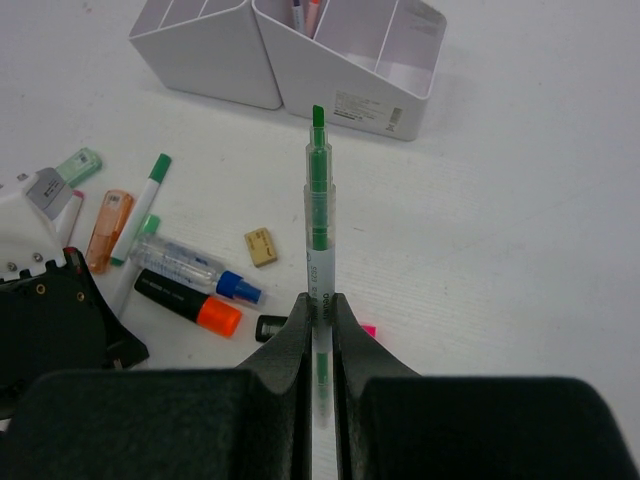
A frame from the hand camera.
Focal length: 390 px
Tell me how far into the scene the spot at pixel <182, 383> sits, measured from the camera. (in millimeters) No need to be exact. 34
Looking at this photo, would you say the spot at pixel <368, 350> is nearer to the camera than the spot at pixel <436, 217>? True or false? True.
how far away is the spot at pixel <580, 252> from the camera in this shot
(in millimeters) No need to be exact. 359
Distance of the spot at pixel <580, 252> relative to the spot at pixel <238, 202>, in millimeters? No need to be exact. 328
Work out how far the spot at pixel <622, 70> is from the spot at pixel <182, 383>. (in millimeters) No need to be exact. 533
